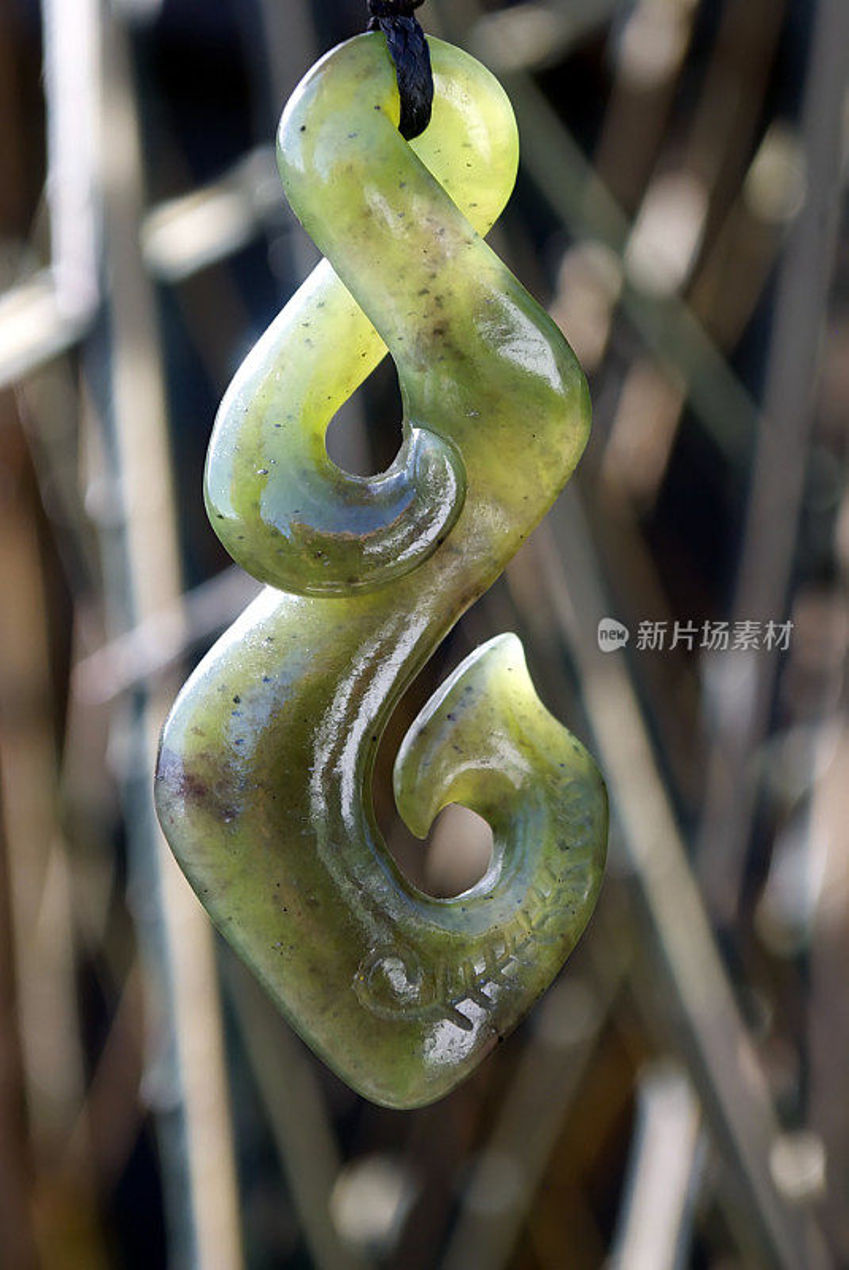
From the green jade pendant at [386, 605] to pixel [584, 854] it is 0.021 m.
The camera is separated from the green jade pendant by 0.126 m.
The segment joining pixel [567, 905] and pixel [351, 939] has a length of 0.015 m.
